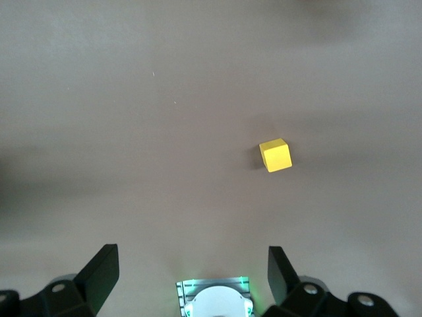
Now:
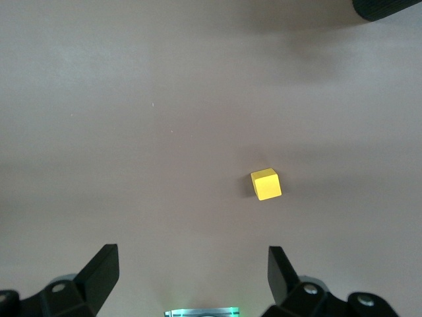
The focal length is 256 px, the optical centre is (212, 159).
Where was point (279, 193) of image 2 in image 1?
[290, 164]
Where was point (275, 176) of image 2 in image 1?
[286, 146]
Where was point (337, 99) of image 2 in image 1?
[353, 60]
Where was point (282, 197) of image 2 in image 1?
[292, 168]
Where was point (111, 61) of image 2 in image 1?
[105, 26]
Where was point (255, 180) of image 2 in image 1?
[264, 151]
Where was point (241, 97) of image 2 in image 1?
[248, 62]
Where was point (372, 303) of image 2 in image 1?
on the gripper
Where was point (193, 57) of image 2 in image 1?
[195, 18]
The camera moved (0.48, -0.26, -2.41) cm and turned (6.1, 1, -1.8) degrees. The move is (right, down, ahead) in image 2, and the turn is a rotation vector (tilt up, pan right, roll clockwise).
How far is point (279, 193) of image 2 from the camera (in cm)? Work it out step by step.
In image 1: (290, 164)
Lens distortion: small
Corrected for the turn = (290, 164) rotated by (-6.1, -1, 1.8) degrees = (285, 194)
Parallax in x = 285 - 279 = 6 px, too small to triangulate
Depth: about 53.4 cm
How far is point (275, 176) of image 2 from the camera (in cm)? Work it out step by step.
In image 1: (286, 146)
Lens distortion: small
Corrected for the turn = (286, 146) rotated by (-6.1, -1, 1.8) degrees = (281, 176)
Parallax in x = 281 - 275 = 6 px, too small to triangulate
Depth: about 52.8 cm
